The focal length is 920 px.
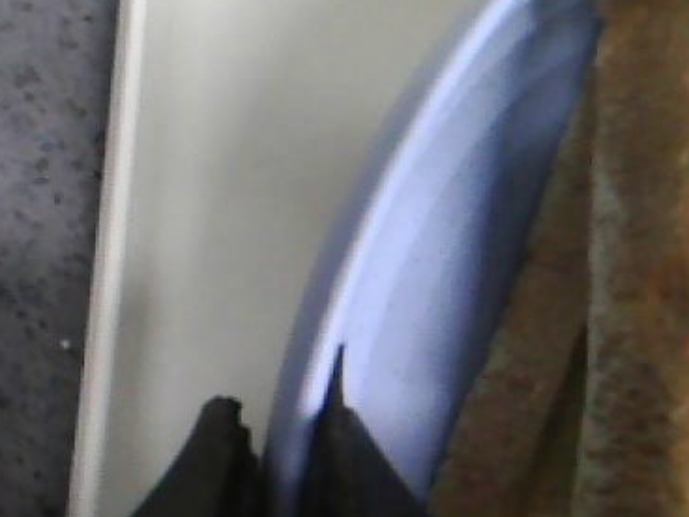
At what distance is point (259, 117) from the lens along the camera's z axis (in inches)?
7.98

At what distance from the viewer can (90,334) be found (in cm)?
16.1

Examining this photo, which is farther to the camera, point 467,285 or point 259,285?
point 259,285

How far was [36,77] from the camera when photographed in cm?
17.1

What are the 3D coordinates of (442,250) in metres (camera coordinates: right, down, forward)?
(0.016, -0.001, 0.154)

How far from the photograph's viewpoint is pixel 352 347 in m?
0.141

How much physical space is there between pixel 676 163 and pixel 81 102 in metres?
0.108

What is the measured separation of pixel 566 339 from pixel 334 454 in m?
0.062

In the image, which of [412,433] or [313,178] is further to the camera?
[313,178]

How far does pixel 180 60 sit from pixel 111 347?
0.065m

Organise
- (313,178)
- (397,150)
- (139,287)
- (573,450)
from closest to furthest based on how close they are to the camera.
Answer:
(397,150) < (573,450) < (139,287) < (313,178)

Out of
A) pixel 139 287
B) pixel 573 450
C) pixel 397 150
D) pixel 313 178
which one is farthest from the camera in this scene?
pixel 313 178

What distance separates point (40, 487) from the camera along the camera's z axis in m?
0.160

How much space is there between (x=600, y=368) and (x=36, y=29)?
118 millimetres

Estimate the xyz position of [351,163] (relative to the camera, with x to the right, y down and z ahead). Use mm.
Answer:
(2, -23, 219)

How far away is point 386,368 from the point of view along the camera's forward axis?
148 millimetres

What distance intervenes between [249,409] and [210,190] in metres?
0.047

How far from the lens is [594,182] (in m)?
0.149

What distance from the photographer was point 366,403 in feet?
0.476

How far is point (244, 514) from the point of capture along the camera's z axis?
0.351ft

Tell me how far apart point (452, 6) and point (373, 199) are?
0.492ft

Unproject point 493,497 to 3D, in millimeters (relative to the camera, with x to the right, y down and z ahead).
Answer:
(23, 38, 147)
